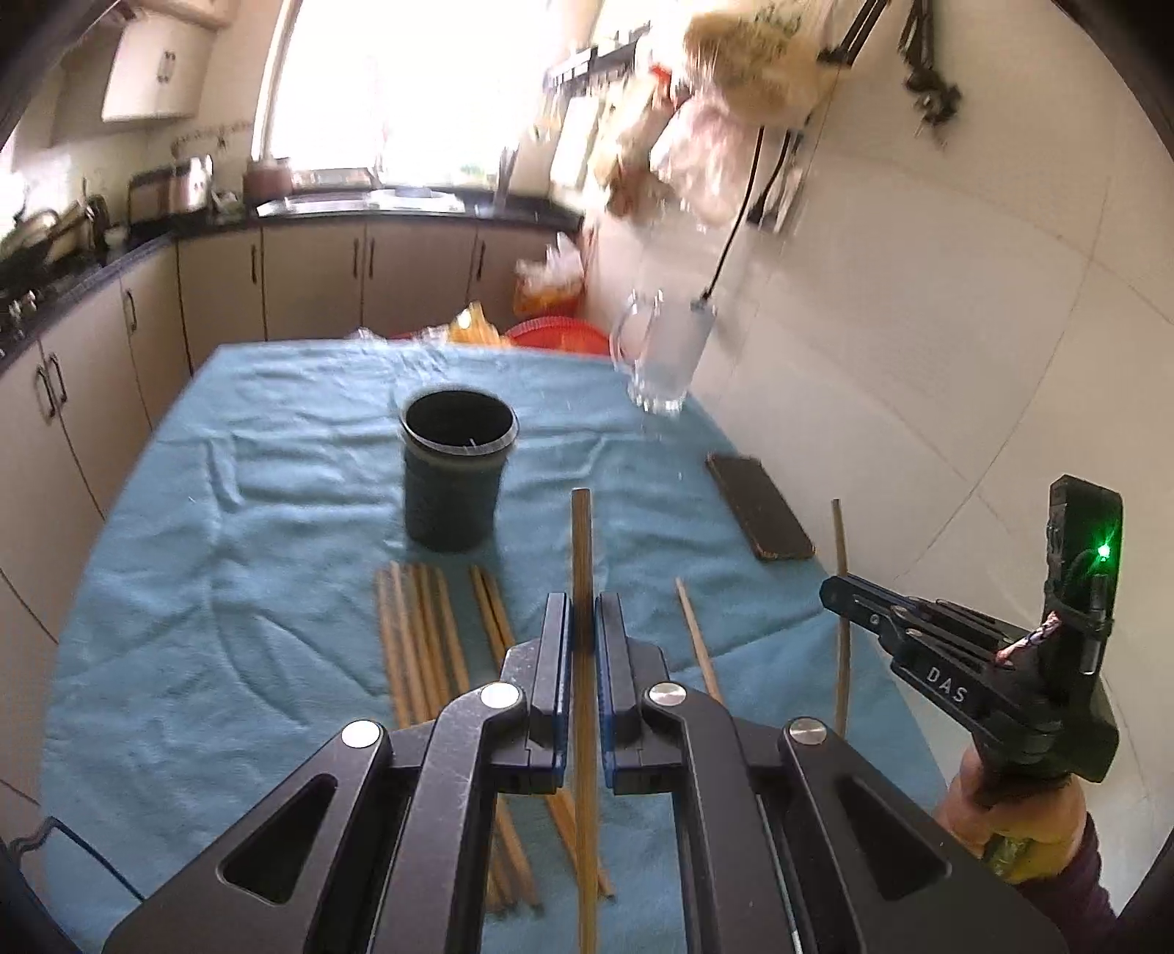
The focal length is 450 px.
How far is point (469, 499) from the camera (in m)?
0.306
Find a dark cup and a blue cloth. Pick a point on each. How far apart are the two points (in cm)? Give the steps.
Dark cup: at (456, 470), depth ~ 28.4 cm
Blue cloth: at (221, 661), depth ~ 20.6 cm
Offset in the image plane ~ 19.7 cm
Depth offset = 28.4 - 20.6 = 7.8 cm
Distance = sqrt(offset in the image plane**2 + depth offset**2) = sqrt(19.7**2 + 7.8**2) = 21.2 cm
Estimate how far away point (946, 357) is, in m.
0.376
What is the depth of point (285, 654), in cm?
23.0
